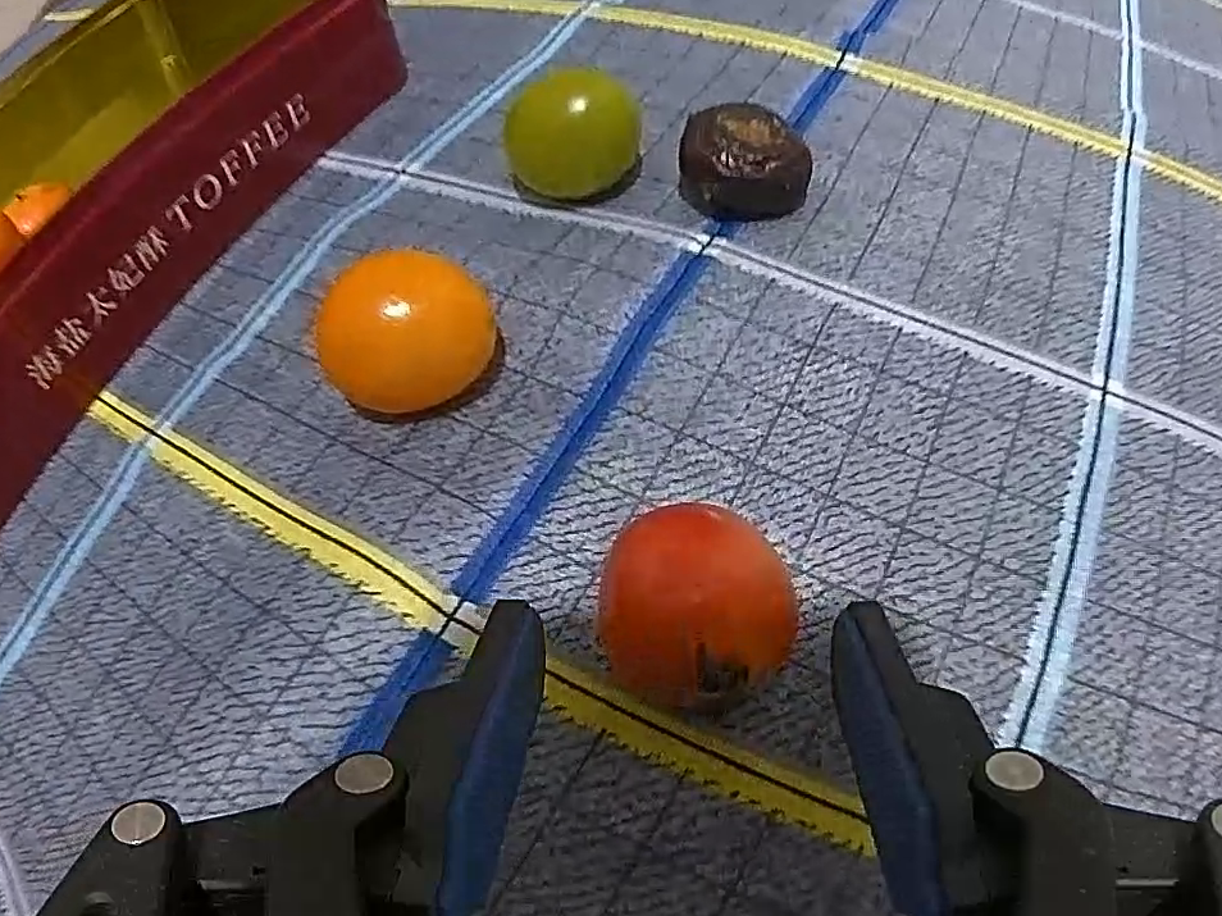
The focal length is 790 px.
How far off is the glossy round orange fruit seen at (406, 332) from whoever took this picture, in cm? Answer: 15.1 cm
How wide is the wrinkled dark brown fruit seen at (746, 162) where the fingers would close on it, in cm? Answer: 3.5 cm
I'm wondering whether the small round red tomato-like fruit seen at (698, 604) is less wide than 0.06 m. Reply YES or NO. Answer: YES
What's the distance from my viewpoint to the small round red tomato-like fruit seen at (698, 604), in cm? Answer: 11.2 cm
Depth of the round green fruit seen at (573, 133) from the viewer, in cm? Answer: 18.9 cm
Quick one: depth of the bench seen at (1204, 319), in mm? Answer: 177 mm
